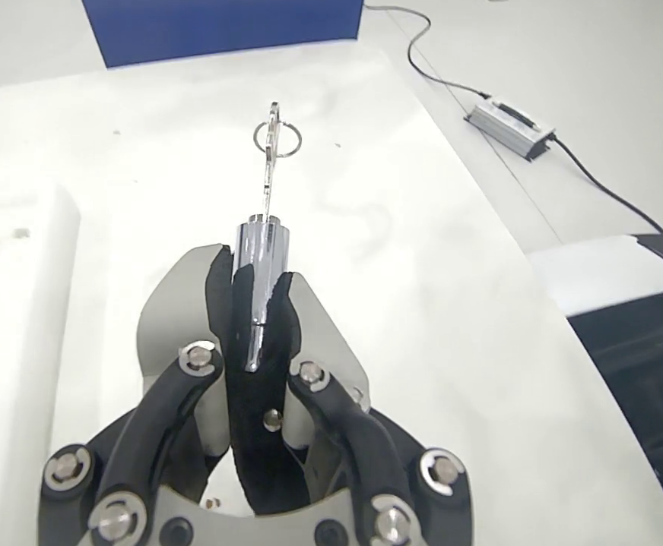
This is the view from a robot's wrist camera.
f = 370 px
Input: Looking at this photo, what's the depth of point <545, 457>, in cm?
Output: 25.8
Input: The counter at <438, 329> vs point <558, 93>, which is nearer the lens?
Output: counter at <438, 329>
Input: distance from camera to point <290, 163>, in cm?
Output: 38.3
Input: For this photo, is point <290, 470> or point <357, 29> closer to the camera?
Output: point <290, 470>
Input: Point <153, 246> — depth, in cm?
Output: 30.5
Input: Estimate the camera's range to point <129, 72>. (in cm)
Output: 45.0
Input: I'd like to know the distance between the counter at <438, 329> and point <558, 93>. (in cm)
Output: 181.0
